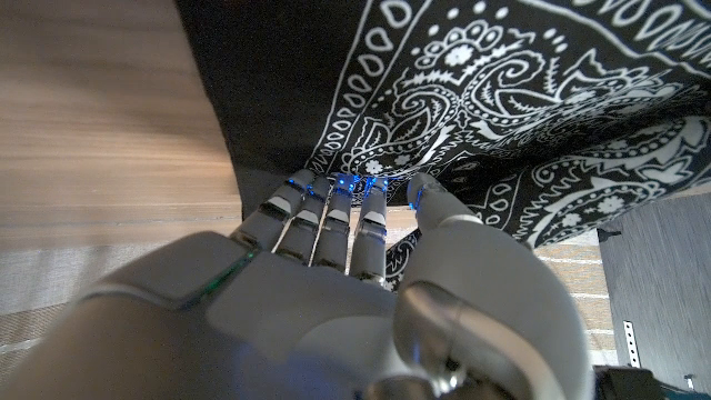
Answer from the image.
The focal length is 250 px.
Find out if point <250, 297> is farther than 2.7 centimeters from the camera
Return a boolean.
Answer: True
